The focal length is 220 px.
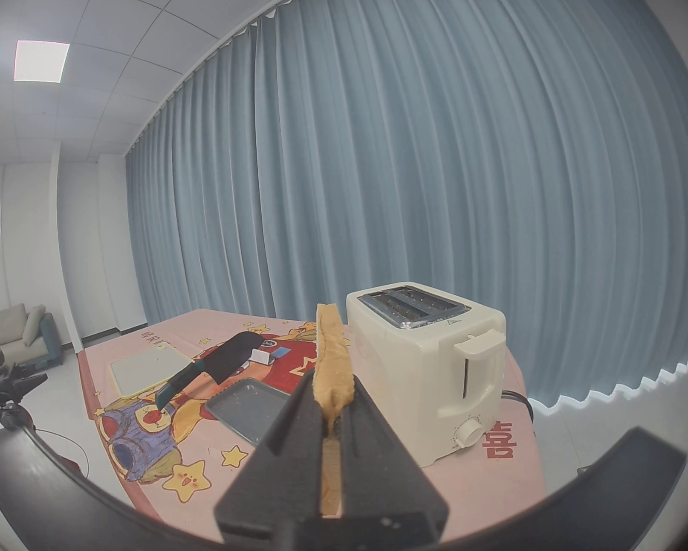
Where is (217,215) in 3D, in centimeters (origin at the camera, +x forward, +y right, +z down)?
(155.3, -99.9, -46.2)

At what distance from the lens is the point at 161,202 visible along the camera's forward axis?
187.9cm

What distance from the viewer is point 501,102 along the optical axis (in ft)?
2.225

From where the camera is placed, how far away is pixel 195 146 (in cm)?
149.2

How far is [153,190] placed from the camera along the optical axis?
193.7 cm

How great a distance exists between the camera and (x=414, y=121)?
2.869 ft

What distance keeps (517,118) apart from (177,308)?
10.366ft

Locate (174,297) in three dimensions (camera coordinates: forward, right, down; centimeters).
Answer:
(209.1, -189.6, 27.6)

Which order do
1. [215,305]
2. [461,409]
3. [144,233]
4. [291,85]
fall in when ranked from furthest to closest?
[144,233] → [215,305] → [291,85] → [461,409]

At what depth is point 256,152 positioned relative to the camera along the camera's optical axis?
1192 millimetres

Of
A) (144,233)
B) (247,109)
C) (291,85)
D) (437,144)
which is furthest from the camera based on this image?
(144,233)

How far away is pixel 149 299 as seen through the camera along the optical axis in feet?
8.245

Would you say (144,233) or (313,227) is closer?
(313,227)

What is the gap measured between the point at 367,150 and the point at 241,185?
2.851ft

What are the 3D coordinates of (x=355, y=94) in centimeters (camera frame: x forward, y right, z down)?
(92.3, 7.1, -92.6)

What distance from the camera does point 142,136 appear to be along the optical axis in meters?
1.966

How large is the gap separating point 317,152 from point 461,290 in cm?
98.8

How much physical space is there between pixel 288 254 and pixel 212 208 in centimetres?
84.2

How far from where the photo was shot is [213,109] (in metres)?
1.316

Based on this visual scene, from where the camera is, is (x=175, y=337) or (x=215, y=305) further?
(x=215, y=305)

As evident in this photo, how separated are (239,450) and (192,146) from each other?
2.209 m

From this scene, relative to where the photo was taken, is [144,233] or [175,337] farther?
[144,233]

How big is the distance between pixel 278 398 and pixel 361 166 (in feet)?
3.311
